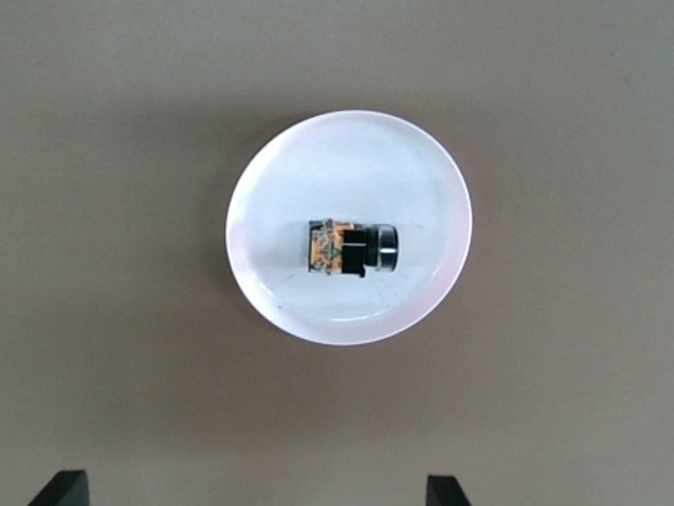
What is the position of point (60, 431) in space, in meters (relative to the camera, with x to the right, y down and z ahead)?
(-0.239, 0.153, 0.473)

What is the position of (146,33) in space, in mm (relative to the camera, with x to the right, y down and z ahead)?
(-128, -147, 382)

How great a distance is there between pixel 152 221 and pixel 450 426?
0.31m

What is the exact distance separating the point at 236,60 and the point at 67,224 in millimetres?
174

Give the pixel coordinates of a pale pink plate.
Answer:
(342, 159)

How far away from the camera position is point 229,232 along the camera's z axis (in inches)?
16.19

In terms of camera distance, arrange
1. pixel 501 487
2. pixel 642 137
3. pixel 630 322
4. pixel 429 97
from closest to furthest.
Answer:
pixel 429 97, pixel 642 137, pixel 630 322, pixel 501 487

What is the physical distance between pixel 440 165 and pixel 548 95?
9.2 centimetres

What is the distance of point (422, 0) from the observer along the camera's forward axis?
1.296ft

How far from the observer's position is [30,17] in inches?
14.57

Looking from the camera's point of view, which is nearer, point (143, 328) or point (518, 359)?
point (143, 328)

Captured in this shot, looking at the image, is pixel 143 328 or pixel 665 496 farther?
pixel 665 496

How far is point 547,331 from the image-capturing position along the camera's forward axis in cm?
49.2

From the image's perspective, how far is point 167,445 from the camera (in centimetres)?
48.9

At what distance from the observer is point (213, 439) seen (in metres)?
0.49

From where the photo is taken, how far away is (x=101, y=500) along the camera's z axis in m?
0.50

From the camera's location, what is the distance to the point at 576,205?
1.499 ft

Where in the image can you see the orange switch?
[348, 248]

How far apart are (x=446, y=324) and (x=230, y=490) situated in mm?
247
